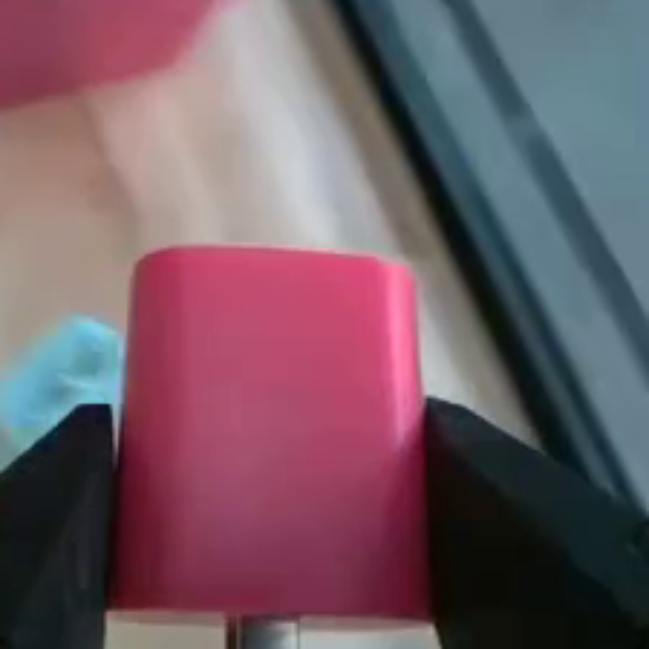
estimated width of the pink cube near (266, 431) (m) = 0.030
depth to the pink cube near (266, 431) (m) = 0.093
